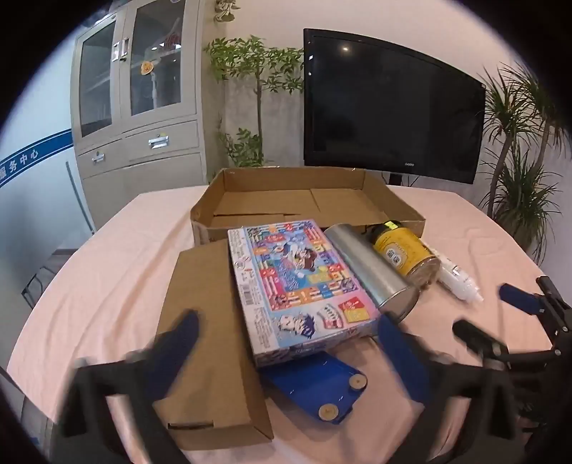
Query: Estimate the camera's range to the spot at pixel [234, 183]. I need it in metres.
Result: It's 0.571 m away.
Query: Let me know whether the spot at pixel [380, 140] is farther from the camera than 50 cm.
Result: Yes
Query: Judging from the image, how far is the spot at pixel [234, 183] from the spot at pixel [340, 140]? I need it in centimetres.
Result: Around 54.2 cm.
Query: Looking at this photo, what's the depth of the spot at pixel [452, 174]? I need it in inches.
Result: Around 34.6 in.
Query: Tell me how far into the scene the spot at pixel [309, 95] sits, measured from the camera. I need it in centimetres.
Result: Around 74.9 cm.
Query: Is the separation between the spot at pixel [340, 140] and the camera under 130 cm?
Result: Yes
